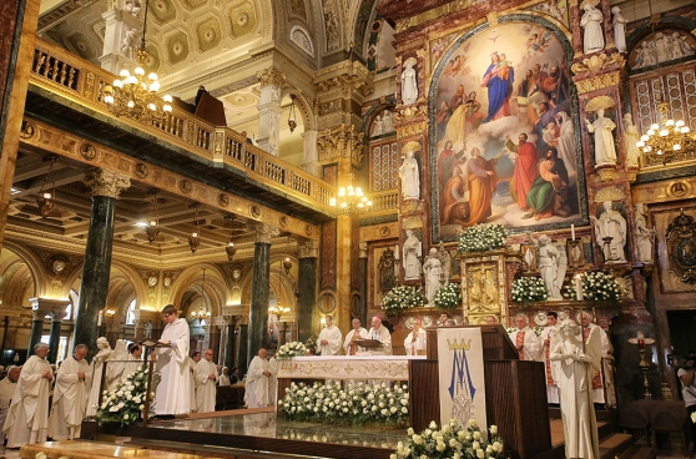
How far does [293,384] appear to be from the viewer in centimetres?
736

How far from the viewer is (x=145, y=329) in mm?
22833

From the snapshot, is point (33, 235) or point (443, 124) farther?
point (33, 235)

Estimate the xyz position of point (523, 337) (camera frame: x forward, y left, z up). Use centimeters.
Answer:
(1012, -334, -206)

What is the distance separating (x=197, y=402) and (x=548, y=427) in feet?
30.1

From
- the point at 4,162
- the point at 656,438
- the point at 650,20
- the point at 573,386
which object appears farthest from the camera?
the point at 650,20

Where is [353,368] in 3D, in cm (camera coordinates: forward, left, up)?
(705, -7, -186)

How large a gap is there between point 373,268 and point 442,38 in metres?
7.11

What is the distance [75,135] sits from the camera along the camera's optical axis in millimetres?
10383

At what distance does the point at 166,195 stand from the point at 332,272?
19.0ft

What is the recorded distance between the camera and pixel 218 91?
17.3 m

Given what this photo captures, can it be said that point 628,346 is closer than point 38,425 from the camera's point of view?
No

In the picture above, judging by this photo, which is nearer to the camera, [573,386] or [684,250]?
[573,386]

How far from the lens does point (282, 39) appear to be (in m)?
16.3

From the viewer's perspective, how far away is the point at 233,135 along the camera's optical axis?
1363 centimetres

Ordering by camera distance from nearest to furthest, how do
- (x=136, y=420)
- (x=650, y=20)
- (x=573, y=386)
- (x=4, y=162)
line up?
(x=573, y=386), (x=136, y=420), (x=4, y=162), (x=650, y=20)

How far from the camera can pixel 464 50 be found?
14.9m

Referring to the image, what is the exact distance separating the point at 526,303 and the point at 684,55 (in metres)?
7.25

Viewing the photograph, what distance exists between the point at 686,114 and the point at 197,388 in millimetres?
13076

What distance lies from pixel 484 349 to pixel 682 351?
10.5 meters

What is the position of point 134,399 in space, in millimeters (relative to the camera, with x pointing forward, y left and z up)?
(6436, 2615, -2081)

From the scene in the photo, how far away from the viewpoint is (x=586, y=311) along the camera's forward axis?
11023 mm

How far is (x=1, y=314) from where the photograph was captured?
20395mm
